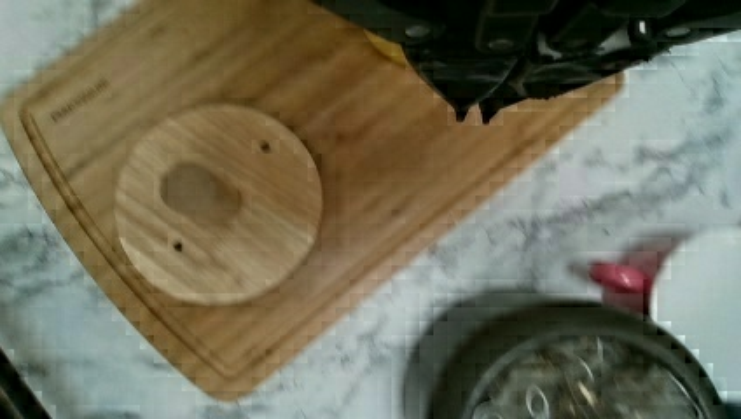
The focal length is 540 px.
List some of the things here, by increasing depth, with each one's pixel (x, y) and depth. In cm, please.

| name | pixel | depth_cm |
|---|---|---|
| dark round pot | [451, 369] | 28.6 |
| round wooden lid | [221, 203] | 33.8 |
| white mug with red handle | [696, 292] | 34.3 |
| yellow object | [388, 49] | 40.2 |
| wooden cutting board | [397, 170] | 41.0 |

